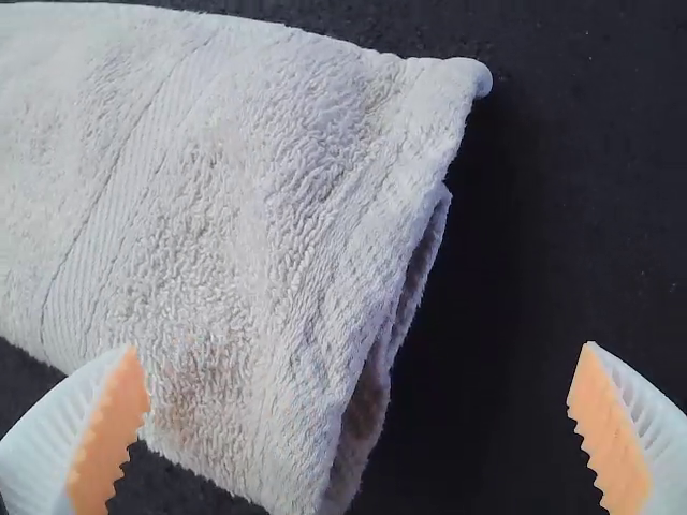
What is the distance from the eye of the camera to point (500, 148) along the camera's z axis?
16.5 centimetres

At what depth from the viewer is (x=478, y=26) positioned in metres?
0.173

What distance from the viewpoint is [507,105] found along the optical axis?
16.6cm

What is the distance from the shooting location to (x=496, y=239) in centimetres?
16.1

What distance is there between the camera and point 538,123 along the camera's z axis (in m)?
0.163

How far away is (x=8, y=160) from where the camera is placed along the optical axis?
170 millimetres

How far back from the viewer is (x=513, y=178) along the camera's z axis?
0.162m

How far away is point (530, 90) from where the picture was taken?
0.165 meters

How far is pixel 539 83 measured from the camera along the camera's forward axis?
6.48 inches
